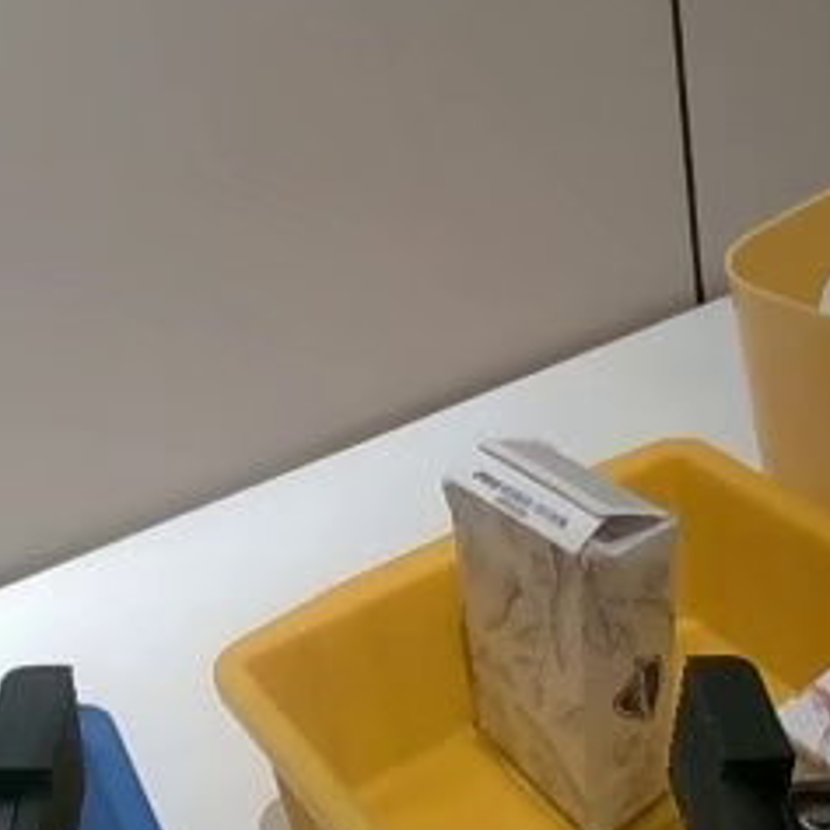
Q1. The white carton near column 562, row 551 — depth (cm)?
A1. 36.5cm

